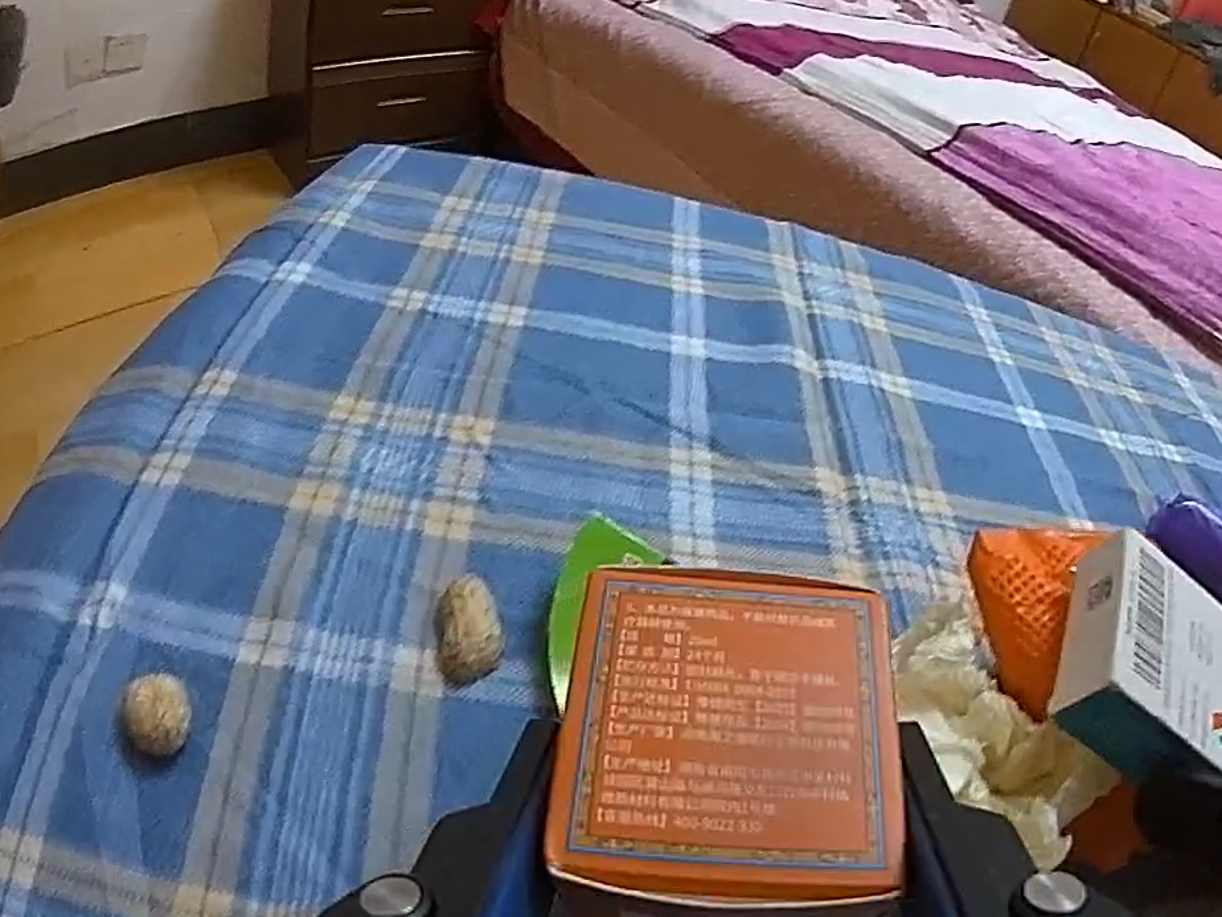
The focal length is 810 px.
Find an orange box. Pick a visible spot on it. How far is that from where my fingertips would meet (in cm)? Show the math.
Where the fingertips would meet: pixel (732, 744), depth ≈ 13.1 cm
Orange box: pixel (725, 813), depth ≈ 9.4 cm
Ahead = object depth - fingertip depth = 9.4 - 13.1 = -3.7 cm
Right of the fingertips ≈ -0.1 cm
Down from the fingertips ≈ -0.1 cm
Distance = √(ahead² + right² + down²) = √((-3.7)² + (-0.1)² + (-0.1)²) = 3.7 cm
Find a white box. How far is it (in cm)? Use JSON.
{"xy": [1165, 682], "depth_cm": 14.7}
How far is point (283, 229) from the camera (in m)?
0.28
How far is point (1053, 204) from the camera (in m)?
0.86
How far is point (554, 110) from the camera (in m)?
1.31
